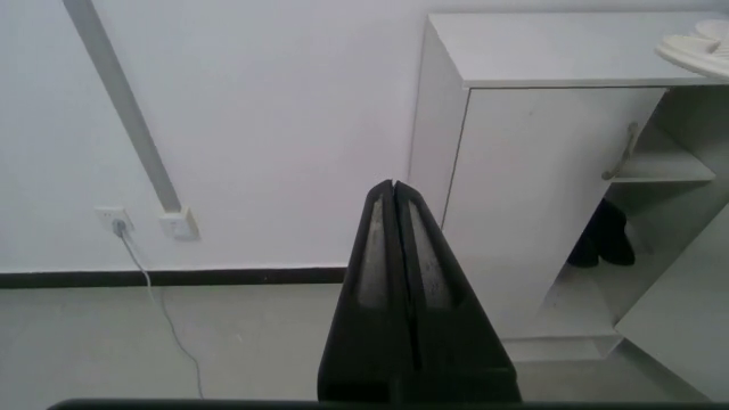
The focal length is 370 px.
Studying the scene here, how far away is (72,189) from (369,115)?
0.714 meters

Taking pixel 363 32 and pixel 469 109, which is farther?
pixel 363 32

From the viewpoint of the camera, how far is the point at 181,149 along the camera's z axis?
0.796 meters

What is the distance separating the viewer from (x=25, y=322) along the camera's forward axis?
102.8 cm

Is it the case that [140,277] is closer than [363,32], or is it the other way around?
[363,32]

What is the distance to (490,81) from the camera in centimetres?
41.4

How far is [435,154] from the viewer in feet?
1.923

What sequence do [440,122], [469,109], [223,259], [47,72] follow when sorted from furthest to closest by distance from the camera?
[223,259] → [47,72] → [440,122] → [469,109]

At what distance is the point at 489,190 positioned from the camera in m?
0.528

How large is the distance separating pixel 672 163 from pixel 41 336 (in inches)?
59.60

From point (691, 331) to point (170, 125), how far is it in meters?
1.127

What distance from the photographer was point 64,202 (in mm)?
893

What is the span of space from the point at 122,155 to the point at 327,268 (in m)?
0.579

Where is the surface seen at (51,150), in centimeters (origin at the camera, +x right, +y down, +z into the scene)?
(-66.1, -12.4, 79.5)

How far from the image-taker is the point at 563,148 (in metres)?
0.487

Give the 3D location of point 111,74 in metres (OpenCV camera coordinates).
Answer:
(-0.454, -0.244, 0.674)

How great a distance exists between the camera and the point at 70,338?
1.003 metres
